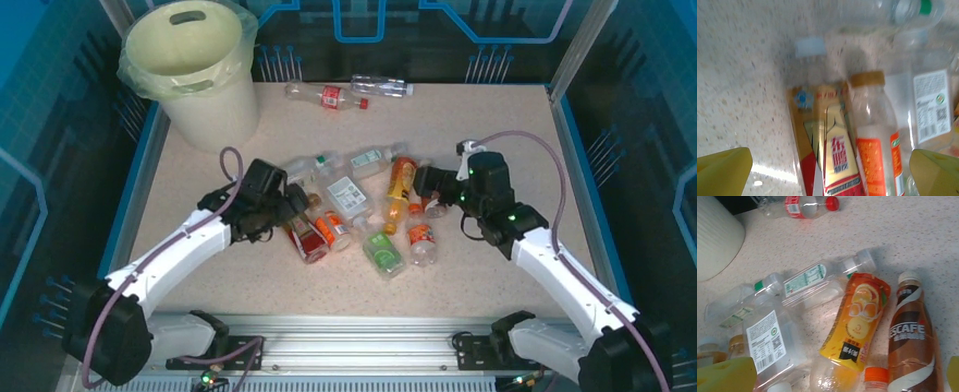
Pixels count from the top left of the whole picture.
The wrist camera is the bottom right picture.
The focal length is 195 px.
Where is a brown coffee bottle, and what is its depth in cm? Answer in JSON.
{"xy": [911, 342], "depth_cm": 20.6}
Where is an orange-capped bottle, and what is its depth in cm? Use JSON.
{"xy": [876, 391], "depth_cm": 22.8}
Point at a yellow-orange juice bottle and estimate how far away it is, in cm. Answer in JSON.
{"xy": [859, 322], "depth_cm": 24.4}
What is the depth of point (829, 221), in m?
0.445
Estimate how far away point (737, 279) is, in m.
0.483
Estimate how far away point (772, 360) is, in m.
0.273
